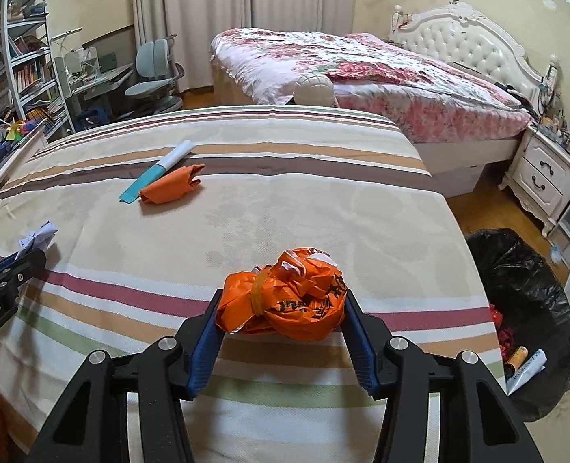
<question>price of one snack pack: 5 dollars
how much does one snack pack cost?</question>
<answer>one snack pack costs 5 dollars.</answer>
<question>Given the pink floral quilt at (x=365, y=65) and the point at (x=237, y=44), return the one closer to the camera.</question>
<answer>the pink floral quilt at (x=365, y=65)</answer>
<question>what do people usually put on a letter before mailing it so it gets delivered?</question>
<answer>a postage stamp</answer>
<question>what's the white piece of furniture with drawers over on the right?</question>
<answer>a nightstand</answer>
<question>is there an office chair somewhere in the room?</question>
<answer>yes, there's an office chair near the back left.</answer>
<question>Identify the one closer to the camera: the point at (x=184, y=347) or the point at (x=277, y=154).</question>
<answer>the point at (x=184, y=347)</answer>
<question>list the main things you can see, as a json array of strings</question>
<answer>["bed", "floral quilt", "office chair", "shelves", "nightstand", "striped surface", "crumpled orange wrapper", "blue and white stick-like object", "black round container", "black gripper fingers"]</answer>
